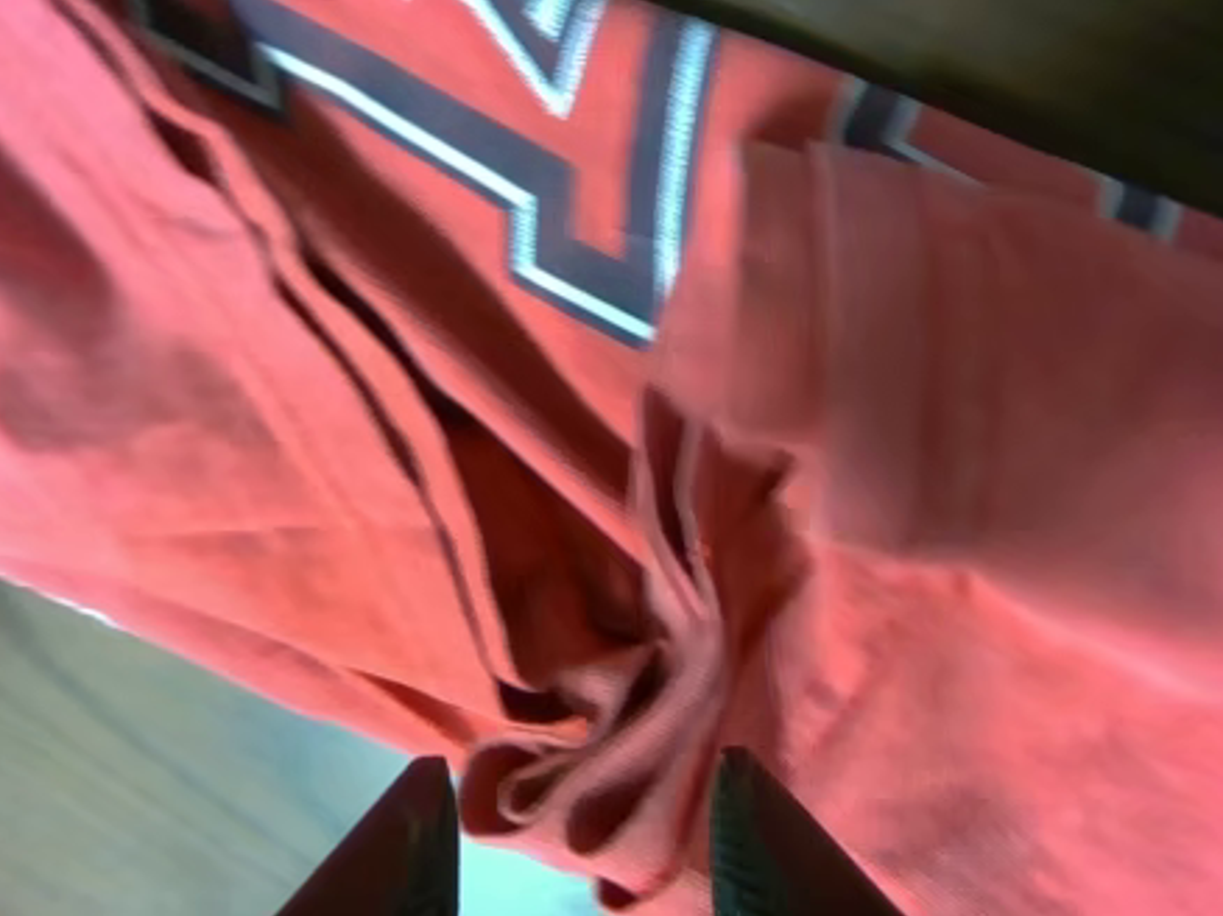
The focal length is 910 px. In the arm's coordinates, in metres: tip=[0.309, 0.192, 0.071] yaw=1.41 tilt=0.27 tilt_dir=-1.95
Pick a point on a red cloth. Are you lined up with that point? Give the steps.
Red cloth: at (992, 529)
Spot straight below the gripper: (671, 588)
Offset right in the picture: about 0.046 m
Offset up in the picture: about 0.016 m
Picture right, in the arm's axes = (cos(yaw), sin(yaw)) = (cos(1.41), sin(1.41)) = (0.160, 0.987)
Picture up, in the arm's axes = (-sin(yaw), cos(yaw)) = (-0.987, 0.160)
Move = offset right * picture right + offset up * picture up = 0.046 * (0.160, 0.987) + 0.016 * (-0.987, 0.160) = (-0.008, 0.048) m
Target = tip + move = (0.309, 0.192) + (-0.008, 0.048) = (0.301, 0.240) m
Length of the move = sqrt((-0.008)^2 + 0.048^2) = 0.049 m
Lined up (within 0.02 m)? 0.049 >= 0.02, so no
